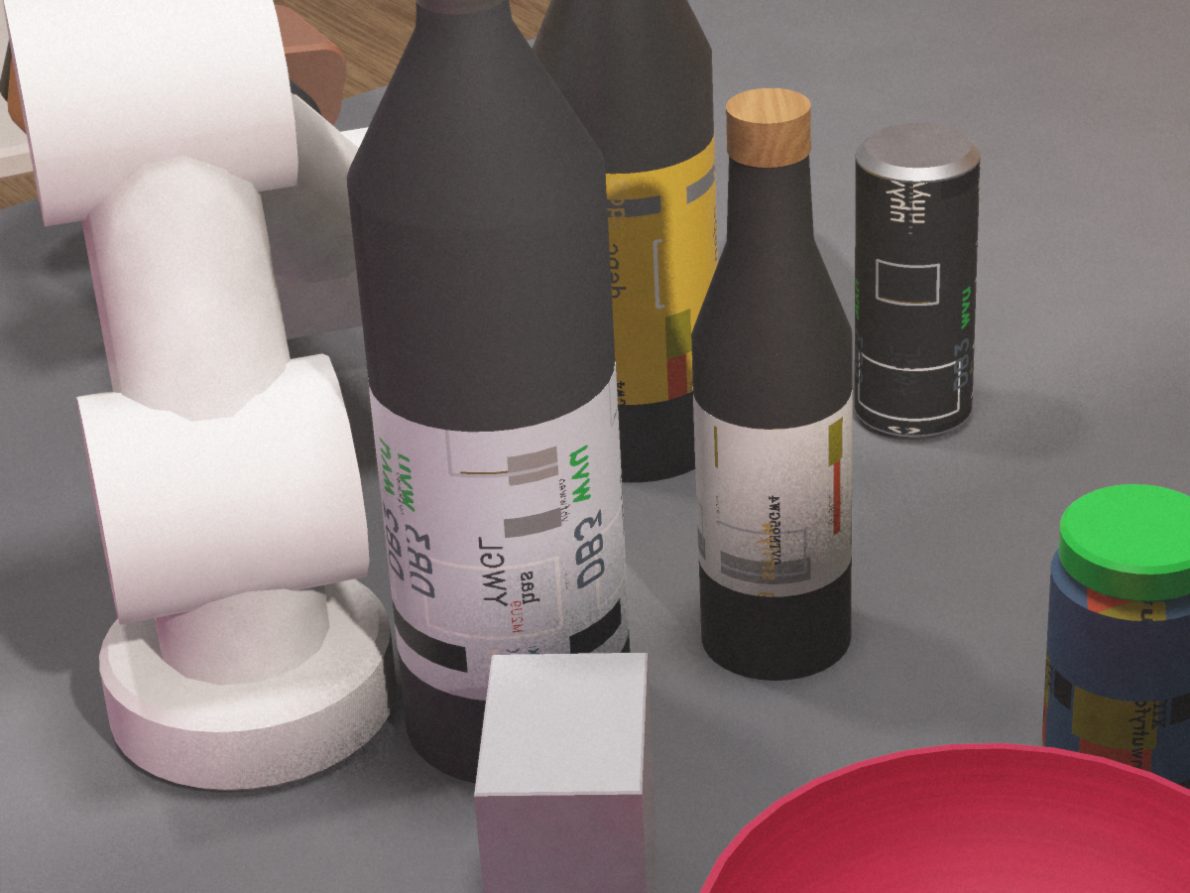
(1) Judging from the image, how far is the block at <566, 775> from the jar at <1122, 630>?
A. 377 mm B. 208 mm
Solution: B.
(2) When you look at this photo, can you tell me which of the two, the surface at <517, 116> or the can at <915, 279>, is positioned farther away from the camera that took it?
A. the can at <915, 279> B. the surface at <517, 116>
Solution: A.
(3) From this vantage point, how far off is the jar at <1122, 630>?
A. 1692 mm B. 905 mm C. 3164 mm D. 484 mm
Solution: B.
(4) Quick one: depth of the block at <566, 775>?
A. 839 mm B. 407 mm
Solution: A.
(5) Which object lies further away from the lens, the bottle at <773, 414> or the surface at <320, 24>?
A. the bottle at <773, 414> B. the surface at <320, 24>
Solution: B.
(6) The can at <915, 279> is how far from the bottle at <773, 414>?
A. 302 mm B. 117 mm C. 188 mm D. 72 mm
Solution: C.
